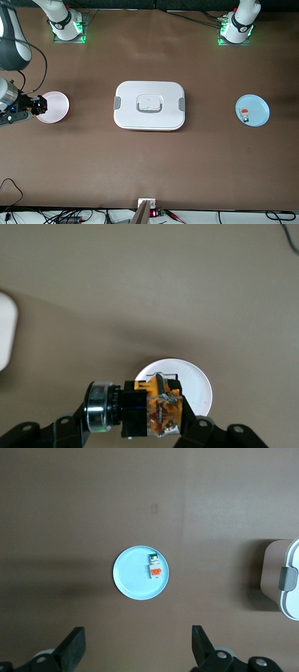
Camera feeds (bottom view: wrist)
### Estimate the blue plate at x=133, y=578's real width, not how big it looks in the image. Give it in meters. Tell me briefly.
roughly 0.188 metres

